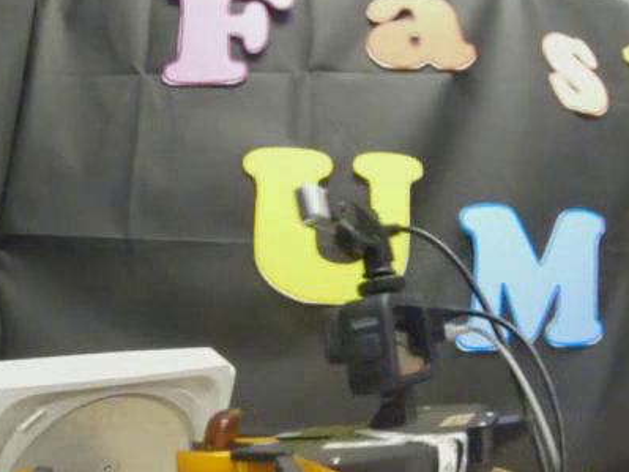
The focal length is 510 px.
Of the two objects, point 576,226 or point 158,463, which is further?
point 576,226

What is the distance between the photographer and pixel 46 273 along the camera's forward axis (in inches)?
35.41

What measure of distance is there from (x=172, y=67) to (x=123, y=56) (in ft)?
0.398

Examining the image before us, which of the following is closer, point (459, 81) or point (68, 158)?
point (68, 158)

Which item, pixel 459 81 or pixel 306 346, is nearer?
pixel 306 346

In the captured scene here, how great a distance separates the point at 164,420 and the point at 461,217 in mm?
791

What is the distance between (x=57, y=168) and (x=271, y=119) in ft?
1.548

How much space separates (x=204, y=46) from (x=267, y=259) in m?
0.561

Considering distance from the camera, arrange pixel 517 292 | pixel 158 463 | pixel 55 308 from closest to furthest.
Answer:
pixel 158 463 < pixel 55 308 < pixel 517 292

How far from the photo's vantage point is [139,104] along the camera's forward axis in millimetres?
1004

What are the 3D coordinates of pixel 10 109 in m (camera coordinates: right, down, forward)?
(-0.650, -0.332, 0.929)

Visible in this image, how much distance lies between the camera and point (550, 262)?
3.355 ft

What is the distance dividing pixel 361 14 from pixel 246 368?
93.0 cm

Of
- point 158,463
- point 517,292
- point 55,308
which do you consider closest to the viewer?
point 158,463

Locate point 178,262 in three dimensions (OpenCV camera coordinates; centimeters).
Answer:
(-26.1, 5.9, 94.3)

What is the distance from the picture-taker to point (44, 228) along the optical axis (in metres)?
0.914

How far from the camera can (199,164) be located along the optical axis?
39.13 inches

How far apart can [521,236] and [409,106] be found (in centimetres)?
38.9

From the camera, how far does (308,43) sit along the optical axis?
107.4 cm

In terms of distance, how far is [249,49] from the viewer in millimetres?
1056

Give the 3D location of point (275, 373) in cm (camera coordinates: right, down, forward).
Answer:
(-6.6, 29.5, 92.5)

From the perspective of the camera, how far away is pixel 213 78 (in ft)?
3.393

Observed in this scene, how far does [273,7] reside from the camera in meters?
1.080
